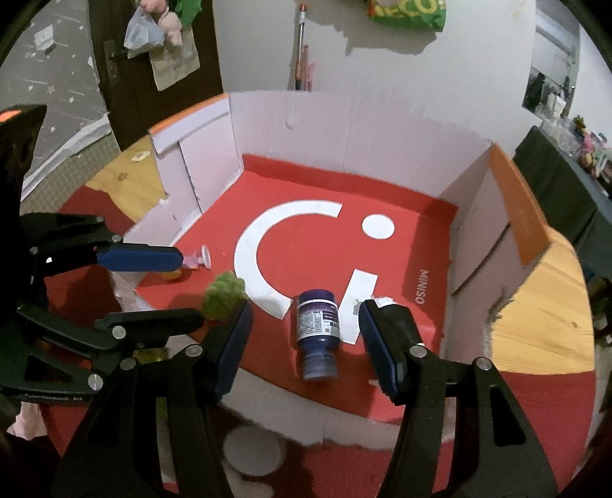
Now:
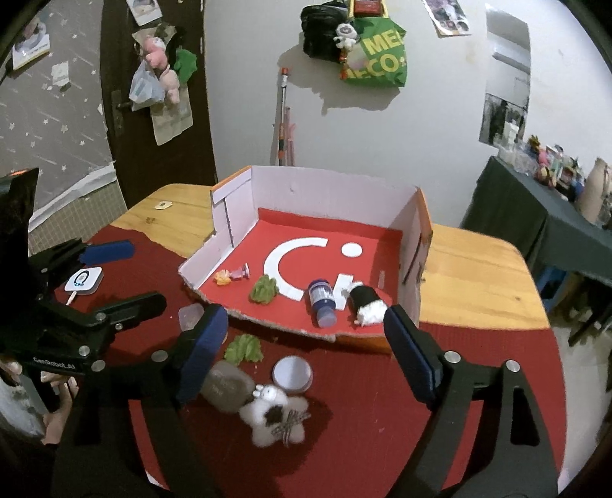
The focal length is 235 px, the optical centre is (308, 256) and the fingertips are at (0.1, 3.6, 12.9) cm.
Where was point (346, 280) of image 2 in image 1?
[366, 281]
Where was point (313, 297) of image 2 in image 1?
[302, 325]
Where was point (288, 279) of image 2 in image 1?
[270, 273]
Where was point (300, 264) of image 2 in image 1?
[295, 246]
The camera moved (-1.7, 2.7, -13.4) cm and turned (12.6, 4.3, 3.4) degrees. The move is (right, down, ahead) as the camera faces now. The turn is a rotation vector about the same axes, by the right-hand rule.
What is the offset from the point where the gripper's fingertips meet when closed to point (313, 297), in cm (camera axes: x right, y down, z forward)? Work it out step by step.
Match in image 1: (302, 325)
Lens distortion: small
Without the rotation = (302, 325) rotated by (-12.6, -4.3, -3.4) degrees = (289, 387)
Disparity in y = 387 − 297 = 90 px
Pixels from centre = 387 − 256 = 131 px
Depth = (focal length × move down − pixels from centre × move ahead) / disparity = (235 × 2.7 − 131 × (-13.4)) / 90 = (634.5 − (-1755.4)) / 90 = 2389.9 / 90 = 26.6 cm
Right of the camera = (x − centre x) × depth / focal length = (313 − 308) × 26.6 / 235 = 0.6 cm
Down from the camera = (y − centre y) × depth / focal length = (297 − 256) × 26.6 / 235 = 4.6 cm
From the fingertips = (right, down, depth) − fingertips = (0.6, 4.6, 26.6) − (0.1, 3.6, 12.9) = (0.5, 1.0, 13.7) cm
Between the fingers? no
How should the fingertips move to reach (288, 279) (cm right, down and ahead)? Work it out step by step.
Match in image 1: (270, 273)
Lens distortion: small
Without the rotation = (270, 273) rotated by (-12.6, -4.3, -3.4) degrees = (252, 330)
Disparity in y = 330 − 279 = 51 px
Pixels from centre = 330 − 256 = 74 px
Depth = (focal length × move down − pixels from centre × move ahead) / disparity = (235 × 2.7 − 74 × (-13.4)) / 51 = (634.5 − (-991.6)) / 51 = 1626.1 / 51 = 31.9 cm
Right of the camera ≈ -2.8 cm
Down from the camera ≈ 3.0 cm
From the fingertips = (right, down, depth) − fingertips = (-2.8, 3.0, 31.9) − (0.1, 3.6, 12.9) = (-2.9, -0.6, 19.0) cm
Between the fingers? no
